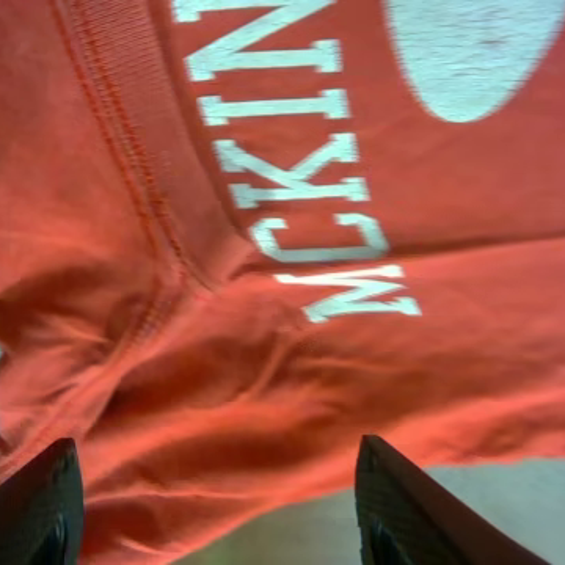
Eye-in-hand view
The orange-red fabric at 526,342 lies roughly 6.2 inches from the fingertips.
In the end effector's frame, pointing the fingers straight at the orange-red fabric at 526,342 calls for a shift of 4.7 inches to the right and 1.4 inches down.
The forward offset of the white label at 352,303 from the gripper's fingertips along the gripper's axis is 3.6 inches.
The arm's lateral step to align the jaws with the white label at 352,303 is 1.9 inches to the right.
